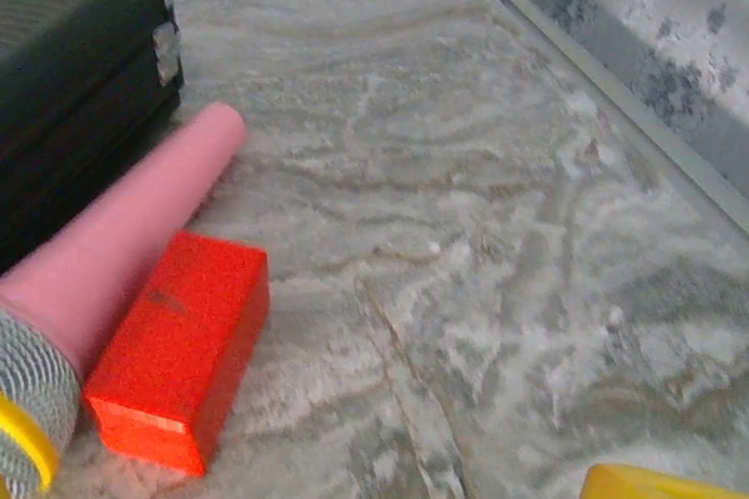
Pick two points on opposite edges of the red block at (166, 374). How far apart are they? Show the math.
True size ≈ 6.6 cm
Opposite edges: (134, 458), (220, 238)
Size in pixels = sqrt((220 - 134)^2 + (458 - 238)^2) = 236 px
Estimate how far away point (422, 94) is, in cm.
27.6
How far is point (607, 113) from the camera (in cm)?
26.6
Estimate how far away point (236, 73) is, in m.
0.287
